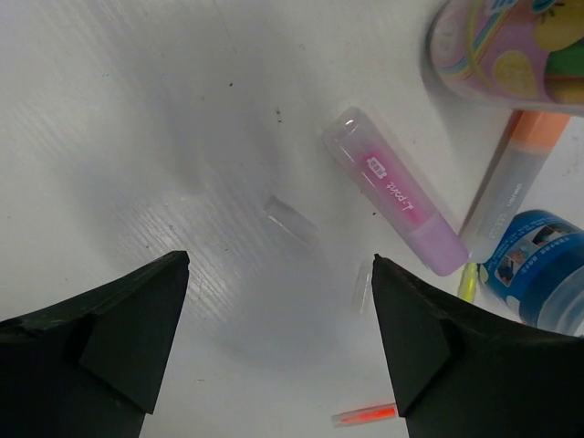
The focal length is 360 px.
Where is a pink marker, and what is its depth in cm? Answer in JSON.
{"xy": [353, 139], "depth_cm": 16.4}
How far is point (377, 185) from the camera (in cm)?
17.7
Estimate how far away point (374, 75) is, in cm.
16.4
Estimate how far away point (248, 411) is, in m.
0.259
